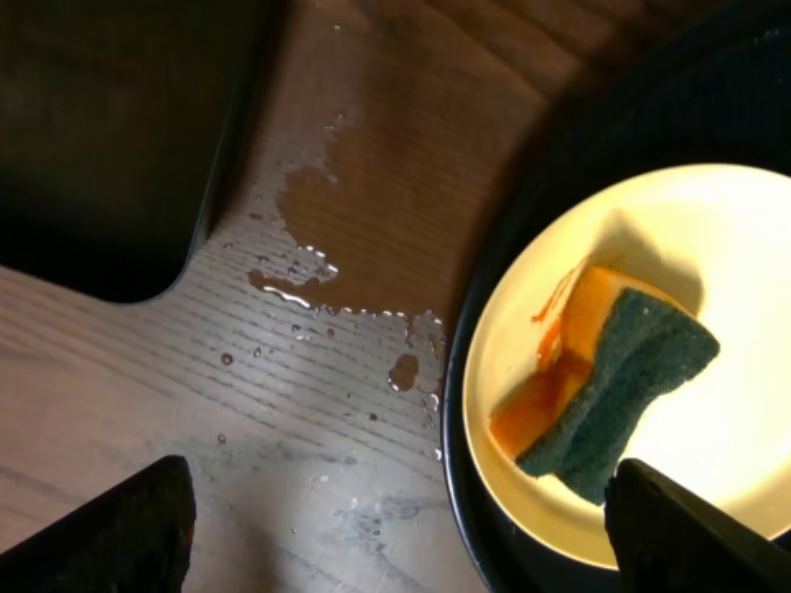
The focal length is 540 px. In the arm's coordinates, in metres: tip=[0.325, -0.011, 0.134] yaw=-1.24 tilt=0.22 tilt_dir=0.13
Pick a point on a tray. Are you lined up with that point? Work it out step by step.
Tray: pixel (765, 93)
Spot straight below the gripper: (385, 295)
Error right in the image ≈ 0.149 m
Error up in the image ≈ 0.086 m
Image right, in the arm's axes = (cos(yaw), sin(yaw)) = (cos(-1.24), sin(-1.24)) = (0.325, -0.946)
Image up, in the arm's axes = (-sin(yaw), cos(yaw)) = (0.946, 0.325)
Move = error right × image right + error up × image up = 0.149 × (0.325, -0.946) + 0.086 × (0.946, 0.325) = (0.130, -0.113) m
New position = tip + move = (0.325, -0.011) + (0.130, -0.113) = (0.455, -0.124) m
Distance to move = √(0.130² + (-0.113)²) = 0.172 m
Lined up (within 0.02 m)? 0.172 ≥ 0.02, so no
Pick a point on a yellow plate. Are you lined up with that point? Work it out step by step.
Yellow plate: pixel (720, 231)
Spot straight below the gripper: (385, 295)
Error right in the image ≈ 0.141 m
Error up in the image ≈ 0.031 m
Image right, in the arm's axes = (cos(yaw), sin(yaw)) = (cos(-1.24), sin(-1.24)) = (0.325, -0.946)
Image up, in the arm's axes = (-sin(yaw), cos(yaw)) = (0.946, 0.325)
Move = error right × image right + error up × image up = 0.141 × (0.325, -0.946) + 0.031 × (0.946, 0.325) = (0.075, -0.123) m
New position = tip + move = (0.325, -0.011) + (0.075, -0.123) = (0.400, -0.134) m
Distance to move = √(0.075² + (-0.123)²) = 0.144 m
Lined up (within 0.02 m)? 0.144 ≥ 0.02, so no
